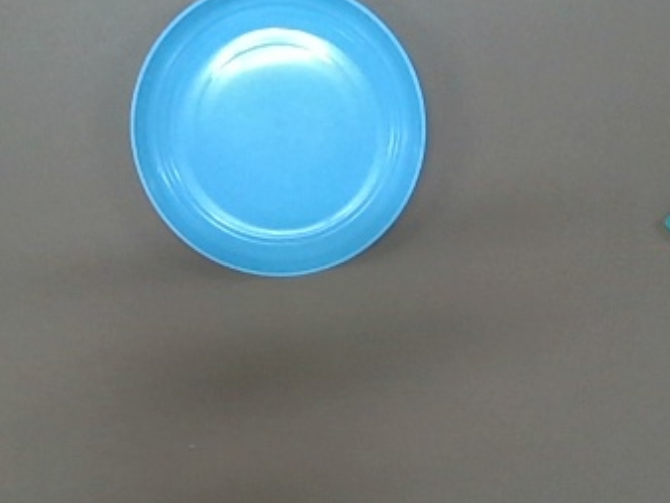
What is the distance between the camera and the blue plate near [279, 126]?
535 mm
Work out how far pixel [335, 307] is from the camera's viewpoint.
573 mm
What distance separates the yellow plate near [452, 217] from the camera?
This photo doesn't show any yellow plate.
